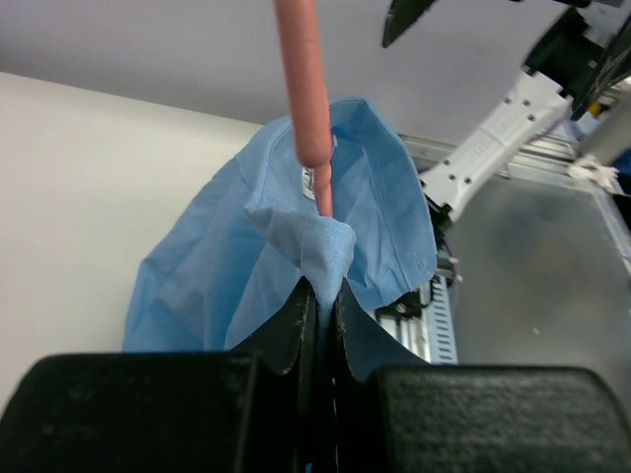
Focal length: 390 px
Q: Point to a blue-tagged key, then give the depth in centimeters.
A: Not in frame
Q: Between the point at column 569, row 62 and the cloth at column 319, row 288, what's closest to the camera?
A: The cloth at column 319, row 288
